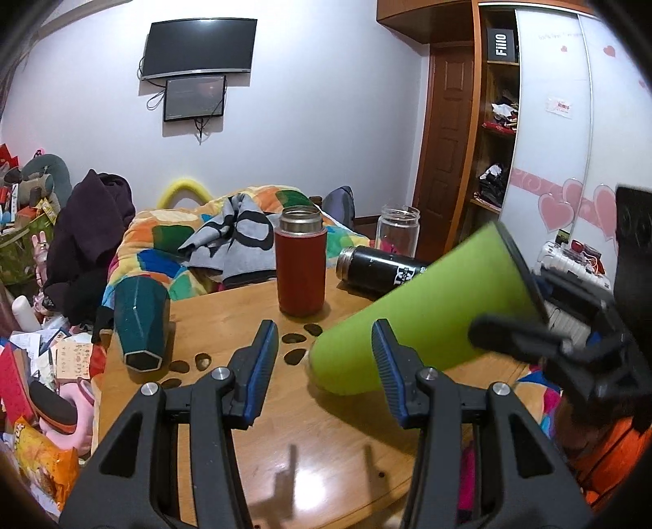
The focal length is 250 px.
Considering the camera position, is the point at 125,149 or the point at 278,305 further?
the point at 125,149

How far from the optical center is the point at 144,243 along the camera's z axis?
0.615 meters

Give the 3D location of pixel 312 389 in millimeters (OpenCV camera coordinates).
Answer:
(-13, 117, 213)

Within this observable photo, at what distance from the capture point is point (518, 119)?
92.1 cm

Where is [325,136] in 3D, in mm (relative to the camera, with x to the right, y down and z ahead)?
(-6, -1022, 1827)

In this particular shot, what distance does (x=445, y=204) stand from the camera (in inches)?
87.35

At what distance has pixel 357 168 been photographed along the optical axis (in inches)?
83.62

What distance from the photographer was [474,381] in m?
0.216

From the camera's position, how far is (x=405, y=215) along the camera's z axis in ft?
1.224

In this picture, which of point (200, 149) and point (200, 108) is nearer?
point (200, 108)

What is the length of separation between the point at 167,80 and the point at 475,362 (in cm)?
187.8

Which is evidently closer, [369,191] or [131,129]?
[131,129]

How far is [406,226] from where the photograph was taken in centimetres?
36.6

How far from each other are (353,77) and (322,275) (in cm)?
208.8

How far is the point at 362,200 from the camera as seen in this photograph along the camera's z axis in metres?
2.326

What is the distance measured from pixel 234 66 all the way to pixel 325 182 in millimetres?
1209

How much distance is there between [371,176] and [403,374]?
236.6cm

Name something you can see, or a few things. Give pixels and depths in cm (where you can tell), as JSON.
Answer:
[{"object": "clear glass jar", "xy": [396, 230]}, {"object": "green cup", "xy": [428, 302], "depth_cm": 11.6}, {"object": "wooden table", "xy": [309, 439], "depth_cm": 16.4}, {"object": "colourful quilt", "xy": [170, 239], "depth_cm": 67.7}, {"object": "red open thermos", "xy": [301, 265], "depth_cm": 27.8}, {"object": "teal faceted cup", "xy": [141, 321], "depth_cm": 19.3}]
